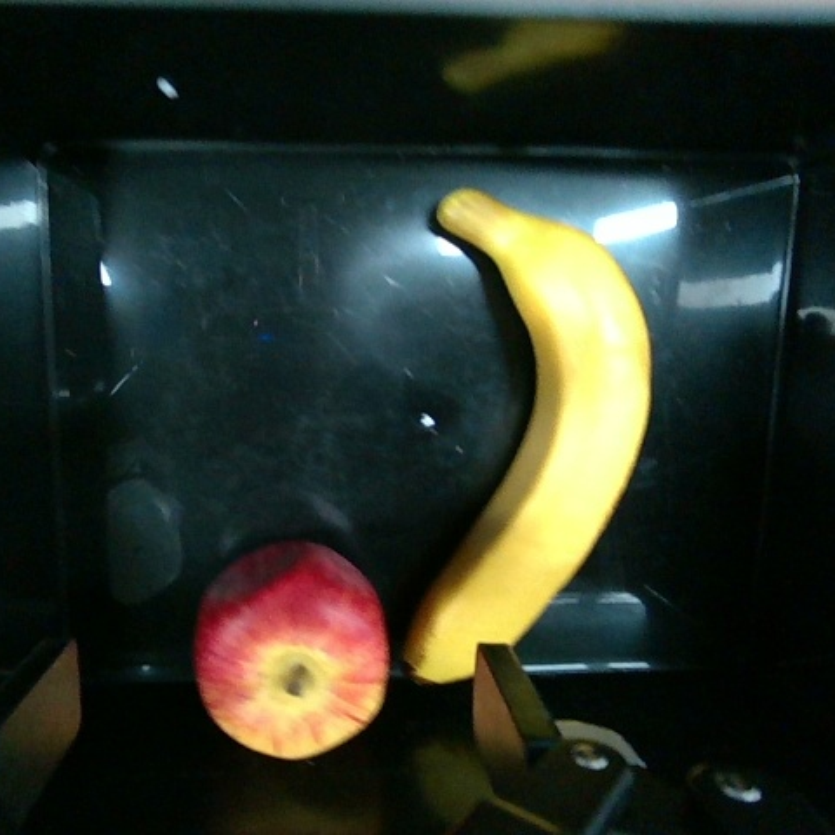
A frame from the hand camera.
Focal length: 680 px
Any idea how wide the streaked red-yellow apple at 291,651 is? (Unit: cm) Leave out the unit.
6.4

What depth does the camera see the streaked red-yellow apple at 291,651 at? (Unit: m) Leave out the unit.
0.219

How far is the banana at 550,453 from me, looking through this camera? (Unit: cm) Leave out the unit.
24.4

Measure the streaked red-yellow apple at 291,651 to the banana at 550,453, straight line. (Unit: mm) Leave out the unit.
115

